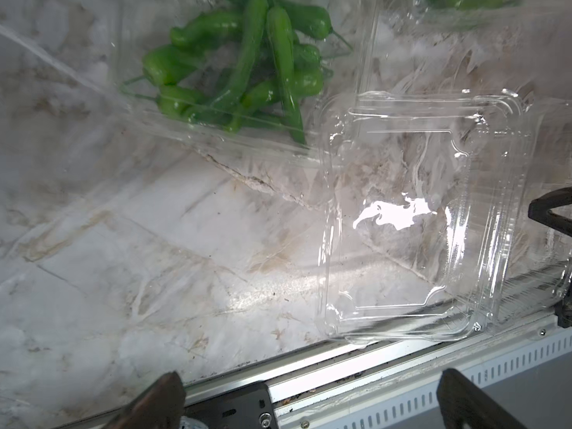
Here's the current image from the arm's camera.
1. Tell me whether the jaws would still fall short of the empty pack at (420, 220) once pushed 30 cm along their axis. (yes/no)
no
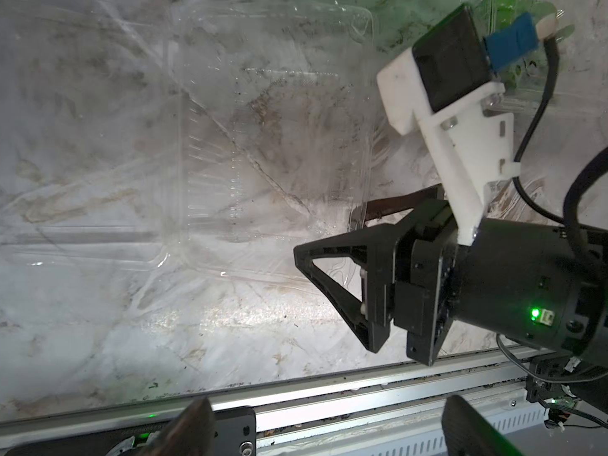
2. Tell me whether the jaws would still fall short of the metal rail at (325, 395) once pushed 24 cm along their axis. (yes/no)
no
